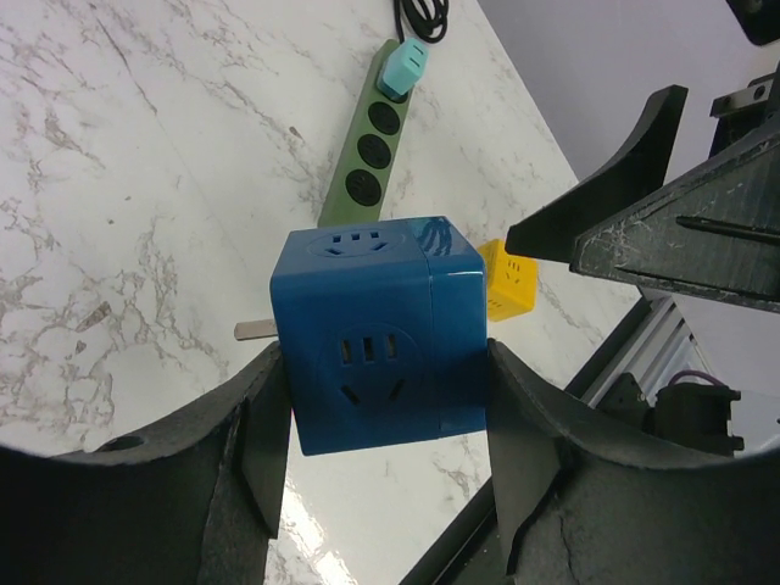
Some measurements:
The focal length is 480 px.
**Is the blue plug cube located at (378,301)'s width under 1 inch?**
Nope.

**What's the straight distance from the teal plug located at (405,66) over to the green power strip located at (356,194)?**
5.3 inches.

**Which has more distance from the camera: the teal plug located at (405,66) or the blue plug cube located at (378,301)?**
The teal plug.

**What does the teal plug located at (405,66) measure lengthwise?**
2.3 inches.

**How far does the camera sit from the green power strip located at (356,194)?**
17.1 inches.

